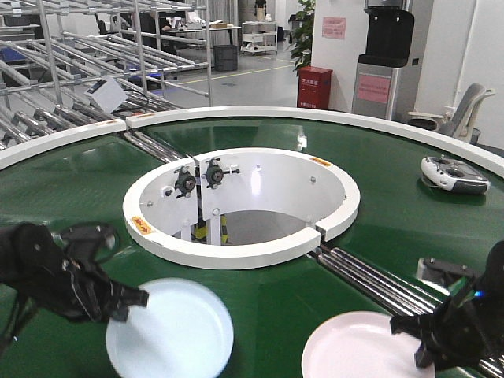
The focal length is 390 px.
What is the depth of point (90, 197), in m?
1.109
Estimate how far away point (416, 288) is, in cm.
77.6
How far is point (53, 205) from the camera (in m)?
1.070
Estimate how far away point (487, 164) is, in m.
1.254
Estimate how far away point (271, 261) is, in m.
0.813
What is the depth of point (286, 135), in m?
1.590
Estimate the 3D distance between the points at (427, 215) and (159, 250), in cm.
69.4
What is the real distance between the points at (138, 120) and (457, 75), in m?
2.841
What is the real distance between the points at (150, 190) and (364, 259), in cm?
61.0
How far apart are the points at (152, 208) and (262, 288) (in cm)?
49.4
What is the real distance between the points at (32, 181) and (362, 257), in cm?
99.9
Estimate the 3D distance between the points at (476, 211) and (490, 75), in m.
2.504
